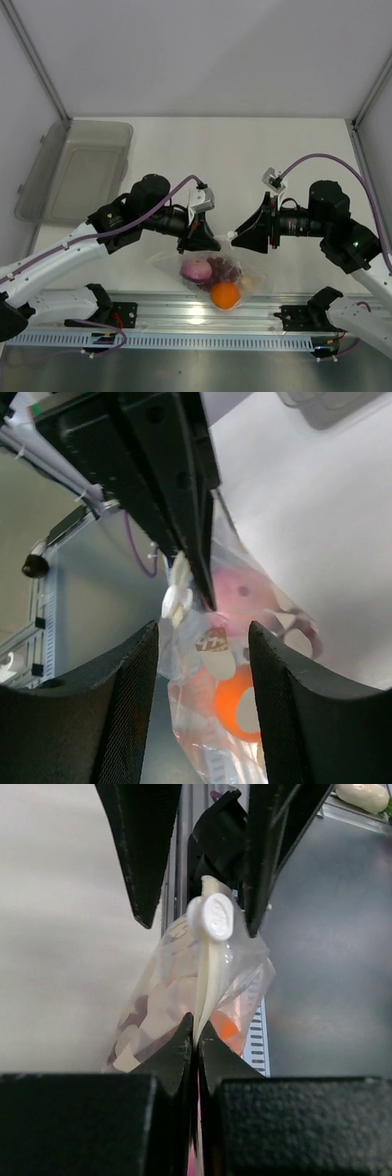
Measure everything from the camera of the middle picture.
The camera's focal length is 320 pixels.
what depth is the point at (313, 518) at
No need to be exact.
Estimated at 45 cm.

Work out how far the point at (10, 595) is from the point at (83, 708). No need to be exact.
Best guess: 88 cm.

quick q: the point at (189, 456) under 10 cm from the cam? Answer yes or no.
No.

